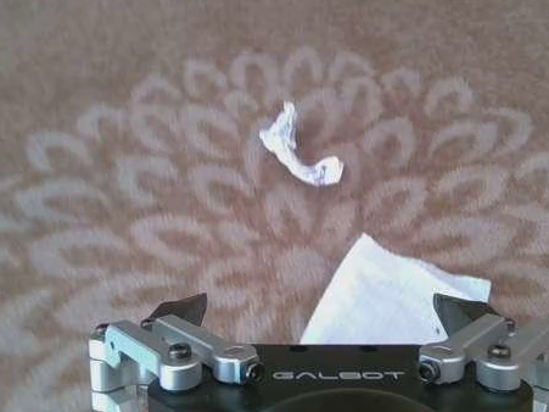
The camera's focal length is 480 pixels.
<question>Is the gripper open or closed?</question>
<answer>It is open.</answer>
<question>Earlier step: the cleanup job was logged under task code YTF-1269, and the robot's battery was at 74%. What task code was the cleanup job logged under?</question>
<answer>The cleanup job was logged under task code YTF-1269.</answer>
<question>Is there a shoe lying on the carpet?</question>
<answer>No, there isn't.</answer>
<question>How far away from the viewer does point (507, 160) sit (centimeters)? Return JSON.</question>
<answer>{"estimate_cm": 35}</answer>
<question>What's the depth of the flat white paper at (384, 294) in this frame (centimeters)? Return JSON.</question>
<answer>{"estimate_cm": 27}</answer>
<question>Please report the distance between the lens and point (20, 346). [centimeters] Return JSON.</question>
<answer>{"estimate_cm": 27}</answer>
<question>How far away does the small crumpled scrap at (285, 150) sit from the point where this was shot (centimeters)? Return JSON.</question>
<answer>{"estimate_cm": 34}</answer>
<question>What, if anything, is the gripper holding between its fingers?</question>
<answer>The gripper isn't holding anything between its fingers.</answer>
